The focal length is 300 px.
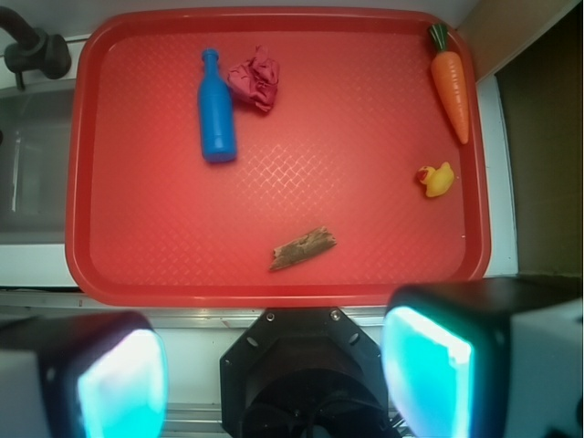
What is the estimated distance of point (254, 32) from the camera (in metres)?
0.315

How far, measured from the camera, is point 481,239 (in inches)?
11.34

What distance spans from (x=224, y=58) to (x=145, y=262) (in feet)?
0.737

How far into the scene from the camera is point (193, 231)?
0.966 feet

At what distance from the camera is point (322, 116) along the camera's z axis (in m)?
0.307

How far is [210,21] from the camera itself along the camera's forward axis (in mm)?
307

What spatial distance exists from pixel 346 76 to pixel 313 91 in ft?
0.129

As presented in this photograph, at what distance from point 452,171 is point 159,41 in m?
0.332

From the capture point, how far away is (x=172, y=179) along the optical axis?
299 millimetres

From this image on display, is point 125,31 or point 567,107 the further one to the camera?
point 125,31

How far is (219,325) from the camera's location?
0.943 feet

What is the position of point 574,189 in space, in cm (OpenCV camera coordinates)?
(26.3, -3.0, 23.9)

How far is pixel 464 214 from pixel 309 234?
162 millimetres

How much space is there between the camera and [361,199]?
30.0 centimetres

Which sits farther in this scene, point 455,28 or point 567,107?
point 455,28

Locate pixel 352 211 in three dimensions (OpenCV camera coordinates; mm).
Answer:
(75, -12, 298)

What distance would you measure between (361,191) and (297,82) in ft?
0.431

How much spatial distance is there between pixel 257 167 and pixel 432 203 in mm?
180

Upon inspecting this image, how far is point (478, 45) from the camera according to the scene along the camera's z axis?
293 mm

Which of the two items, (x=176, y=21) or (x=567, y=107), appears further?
(x=176, y=21)

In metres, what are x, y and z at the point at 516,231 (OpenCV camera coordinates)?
(0.261, 0.009, 0.311)
